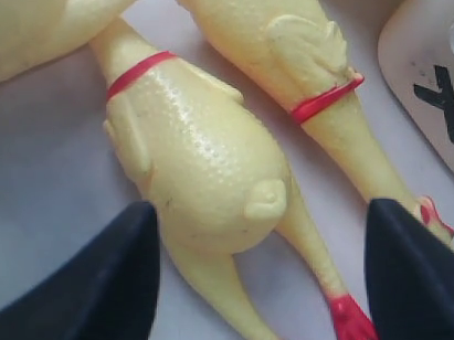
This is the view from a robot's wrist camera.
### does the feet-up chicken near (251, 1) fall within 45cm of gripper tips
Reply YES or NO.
YES

